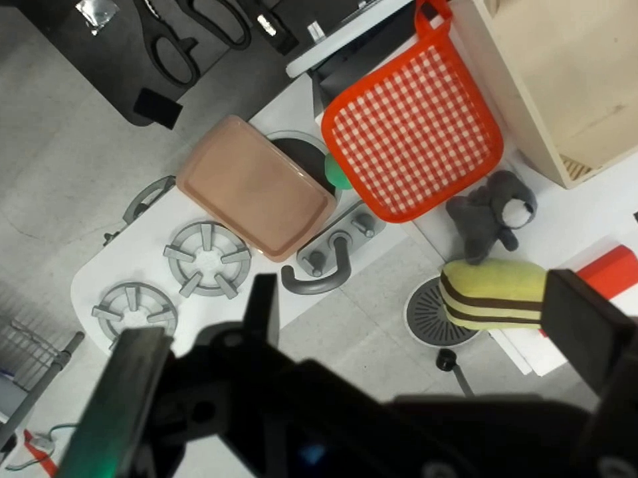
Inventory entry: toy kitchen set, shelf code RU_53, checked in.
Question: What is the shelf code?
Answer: The shelf code is RU_53.

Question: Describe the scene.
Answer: A gripper looks down on a white toy kitchen top with grey burners, a grey tap and a pinkish-brown tray. Beside the tray are a red and white checked potholder, a grey plush toy and a yellow-green striped soft item. Scissors lie on a dark surface at the top left, and a pale wooden box is at the top right.

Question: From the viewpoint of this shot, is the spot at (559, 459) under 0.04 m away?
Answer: nope

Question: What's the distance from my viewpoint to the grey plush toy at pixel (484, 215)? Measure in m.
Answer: roughly 0.342 m

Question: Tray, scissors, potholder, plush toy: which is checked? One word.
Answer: Potholder

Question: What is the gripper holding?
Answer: Nothing that can be seen

